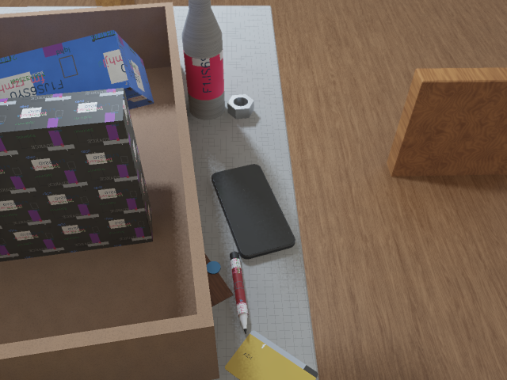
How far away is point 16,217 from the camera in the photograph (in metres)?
0.54

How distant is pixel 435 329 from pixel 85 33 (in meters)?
1.25

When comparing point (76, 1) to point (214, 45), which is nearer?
point (214, 45)

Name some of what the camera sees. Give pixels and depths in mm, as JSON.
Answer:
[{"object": "card", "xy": [266, 362], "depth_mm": 509}, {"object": "nut", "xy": [240, 106], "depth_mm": 775}]

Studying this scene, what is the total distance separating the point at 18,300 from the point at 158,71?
481 millimetres

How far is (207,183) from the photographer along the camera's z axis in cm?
68.6

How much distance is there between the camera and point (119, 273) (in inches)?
22.78

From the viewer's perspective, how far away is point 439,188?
182.1 cm

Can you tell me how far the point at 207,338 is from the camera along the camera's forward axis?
16.69 inches

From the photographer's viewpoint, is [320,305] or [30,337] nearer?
[30,337]

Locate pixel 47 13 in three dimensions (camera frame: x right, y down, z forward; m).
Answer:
(-0.336, -0.288, 0.773)

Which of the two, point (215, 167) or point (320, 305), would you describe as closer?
point (215, 167)

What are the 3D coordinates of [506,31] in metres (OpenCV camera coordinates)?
(1.409, -0.884, 2.632)

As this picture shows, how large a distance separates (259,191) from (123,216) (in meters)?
0.19

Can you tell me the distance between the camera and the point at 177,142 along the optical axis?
74.1cm

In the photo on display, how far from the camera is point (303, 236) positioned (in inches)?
65.23

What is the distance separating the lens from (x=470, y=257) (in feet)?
5.27

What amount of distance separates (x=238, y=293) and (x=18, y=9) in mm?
853
